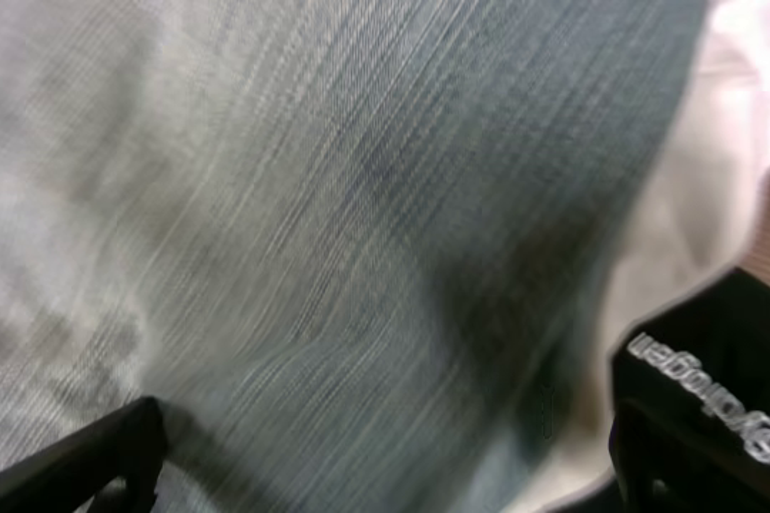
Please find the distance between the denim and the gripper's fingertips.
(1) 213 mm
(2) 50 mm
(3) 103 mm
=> 2
